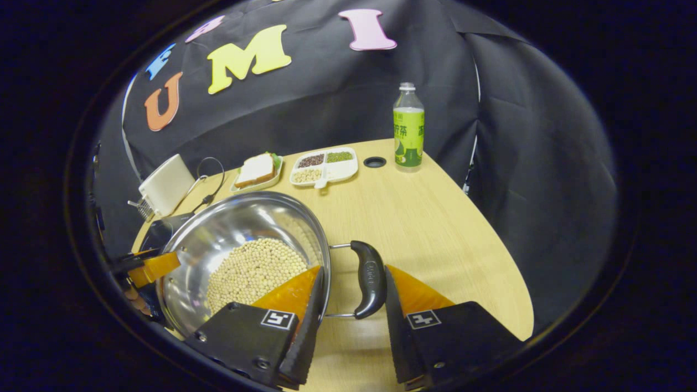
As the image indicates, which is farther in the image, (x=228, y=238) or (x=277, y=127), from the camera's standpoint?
(x=277, y=127)

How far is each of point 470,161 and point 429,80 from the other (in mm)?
495

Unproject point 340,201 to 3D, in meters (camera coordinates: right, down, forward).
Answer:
(-0.016, 0.011, 0.332)

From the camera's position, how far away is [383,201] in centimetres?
31.2

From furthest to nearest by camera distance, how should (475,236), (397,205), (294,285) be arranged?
(397,205) > (475,236) > (294,285)

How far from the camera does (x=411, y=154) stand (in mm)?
338

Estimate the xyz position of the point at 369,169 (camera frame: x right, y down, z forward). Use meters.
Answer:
(0.049, -0.071, 0.410)

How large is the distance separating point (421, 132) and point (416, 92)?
40.8cm

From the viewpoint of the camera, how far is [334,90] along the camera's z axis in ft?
1.784

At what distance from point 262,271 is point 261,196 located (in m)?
0.119

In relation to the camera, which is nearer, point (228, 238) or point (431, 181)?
point (228, 238)

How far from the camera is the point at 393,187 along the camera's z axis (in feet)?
1.113

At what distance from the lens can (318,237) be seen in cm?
16.7

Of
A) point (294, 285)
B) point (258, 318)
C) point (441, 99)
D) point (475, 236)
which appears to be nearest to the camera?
point (258, 318)

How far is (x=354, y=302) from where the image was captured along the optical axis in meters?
0.173

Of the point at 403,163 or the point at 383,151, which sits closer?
the point at 403,163

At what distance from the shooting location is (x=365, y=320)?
0.151m

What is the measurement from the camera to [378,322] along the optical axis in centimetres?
14.7

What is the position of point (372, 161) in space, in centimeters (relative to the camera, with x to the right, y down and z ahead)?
(5.9, -9.6, 43.3)

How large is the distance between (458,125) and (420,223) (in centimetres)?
64.5

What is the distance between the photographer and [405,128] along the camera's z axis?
0.303m

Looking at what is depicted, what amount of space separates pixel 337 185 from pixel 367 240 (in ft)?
0.555

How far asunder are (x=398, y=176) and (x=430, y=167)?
0.087 m
